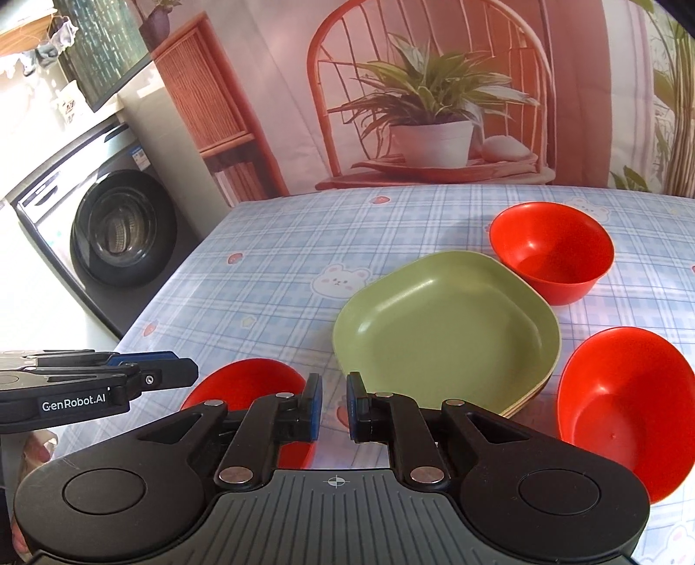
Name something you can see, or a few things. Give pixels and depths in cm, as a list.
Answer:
- washing machine [117, 226]: 112.5 cm

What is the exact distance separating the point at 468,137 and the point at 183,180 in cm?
120.0

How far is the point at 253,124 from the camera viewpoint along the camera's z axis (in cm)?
57.3

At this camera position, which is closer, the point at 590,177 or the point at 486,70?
the point at 486,70

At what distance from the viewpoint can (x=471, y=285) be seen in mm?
265

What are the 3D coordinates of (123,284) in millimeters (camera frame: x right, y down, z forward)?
(-856, -74, 1109)

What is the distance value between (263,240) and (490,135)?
418 mm

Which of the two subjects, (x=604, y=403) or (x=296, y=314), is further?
(x=296, y=314)

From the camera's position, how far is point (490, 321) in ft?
0.80

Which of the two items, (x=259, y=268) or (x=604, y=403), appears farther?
(x=259, y=268)

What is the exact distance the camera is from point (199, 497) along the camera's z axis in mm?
47

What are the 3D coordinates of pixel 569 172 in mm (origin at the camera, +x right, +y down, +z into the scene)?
(425, -236, 438)

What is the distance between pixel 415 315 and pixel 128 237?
4.443 feet

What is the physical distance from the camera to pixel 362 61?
1.379 feet

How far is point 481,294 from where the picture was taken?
10.17 inches

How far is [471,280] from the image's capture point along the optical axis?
0.26 meters

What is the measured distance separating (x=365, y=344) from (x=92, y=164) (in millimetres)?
1332

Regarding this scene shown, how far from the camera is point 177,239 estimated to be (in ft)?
4.46
